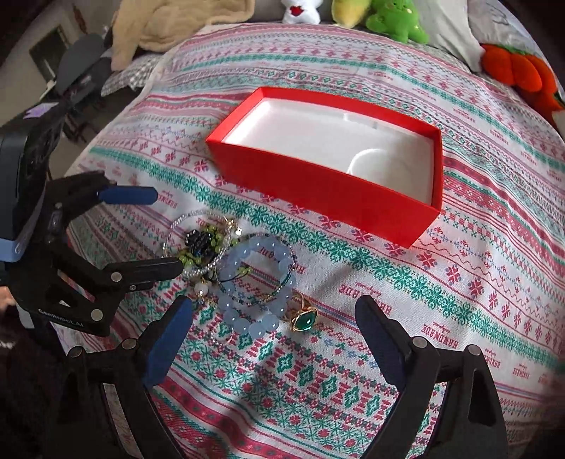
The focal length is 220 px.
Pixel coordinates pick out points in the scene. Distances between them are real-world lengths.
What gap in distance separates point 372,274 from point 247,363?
10.9 centimetres

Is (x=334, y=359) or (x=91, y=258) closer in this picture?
(x=334, y=359)

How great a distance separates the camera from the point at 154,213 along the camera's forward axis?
0.20m

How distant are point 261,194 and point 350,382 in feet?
0.57

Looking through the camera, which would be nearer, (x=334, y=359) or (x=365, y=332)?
(x=365, y=332)

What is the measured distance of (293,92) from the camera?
0.18 meters

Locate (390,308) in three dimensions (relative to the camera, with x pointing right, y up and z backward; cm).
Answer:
(8.1, -4.9, -13.3)

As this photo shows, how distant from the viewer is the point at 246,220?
18.2 centimetres

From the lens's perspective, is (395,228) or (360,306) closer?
(360,306)

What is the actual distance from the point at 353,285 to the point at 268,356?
0.08 meters

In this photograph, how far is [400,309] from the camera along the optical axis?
0.13m

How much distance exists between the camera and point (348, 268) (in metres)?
0.15

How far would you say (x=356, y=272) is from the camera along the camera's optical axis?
14.7 cm

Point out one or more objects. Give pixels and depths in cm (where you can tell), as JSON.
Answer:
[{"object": "dark chair", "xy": [81, 59]}, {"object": "red box", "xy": [317, 197], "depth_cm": 16.0}, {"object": "cloth", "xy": [459, 282], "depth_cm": 12.6}, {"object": "green stone", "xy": [303, 319], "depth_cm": 13.7}, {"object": "cream blanket", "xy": [169, 25]}, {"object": "blue bracelet", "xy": [257, 282]}]

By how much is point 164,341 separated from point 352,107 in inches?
8.62

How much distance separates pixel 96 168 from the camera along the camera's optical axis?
0.905 ft

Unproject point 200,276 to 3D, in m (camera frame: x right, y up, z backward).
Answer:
(-0.063, -0.032, -0.171)

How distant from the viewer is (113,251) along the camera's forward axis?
0.19 meters
